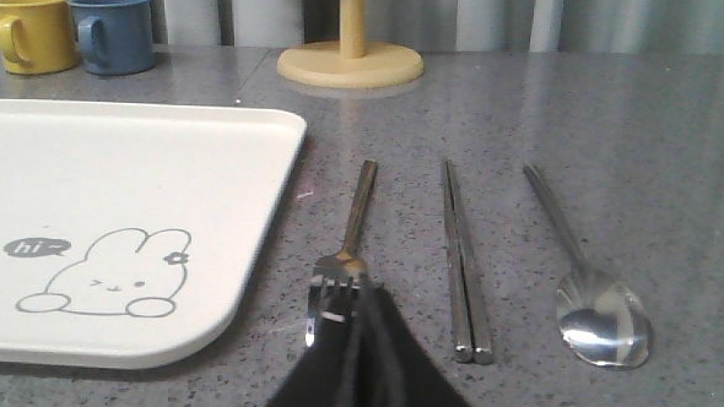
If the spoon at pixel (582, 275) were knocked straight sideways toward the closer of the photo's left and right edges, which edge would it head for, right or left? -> right
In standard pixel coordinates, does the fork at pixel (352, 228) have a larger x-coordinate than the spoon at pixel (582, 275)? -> no
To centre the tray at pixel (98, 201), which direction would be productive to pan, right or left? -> left
